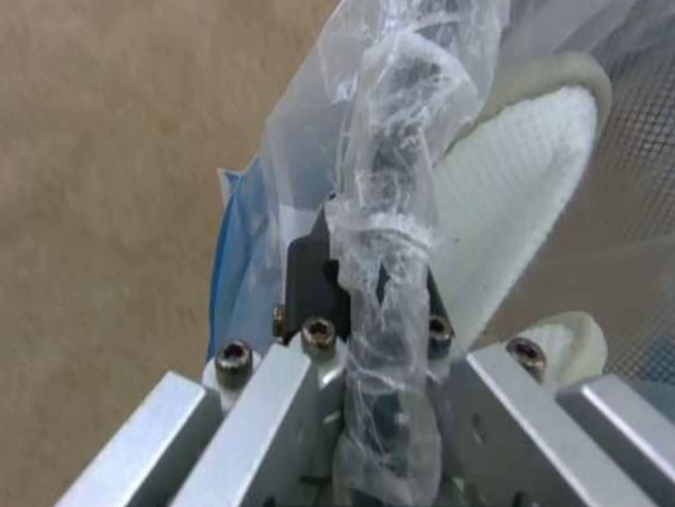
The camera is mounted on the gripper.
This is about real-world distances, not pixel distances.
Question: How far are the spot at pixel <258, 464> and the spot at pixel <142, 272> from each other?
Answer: Looks like 15.5 inches.

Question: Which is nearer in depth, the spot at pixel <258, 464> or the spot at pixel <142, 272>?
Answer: Should be the spot at pixel <258, 464>.

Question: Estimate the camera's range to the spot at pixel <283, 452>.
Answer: Looks like 3.0 inches.

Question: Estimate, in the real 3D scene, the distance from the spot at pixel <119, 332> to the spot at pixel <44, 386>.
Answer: The distance is about 2.7 inches.

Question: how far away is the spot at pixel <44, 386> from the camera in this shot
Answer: I'd say 13.8 inches.

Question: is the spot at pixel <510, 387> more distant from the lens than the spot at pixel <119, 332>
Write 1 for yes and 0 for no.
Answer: 0

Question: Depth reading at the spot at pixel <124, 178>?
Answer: 17.5 inches from the camera.

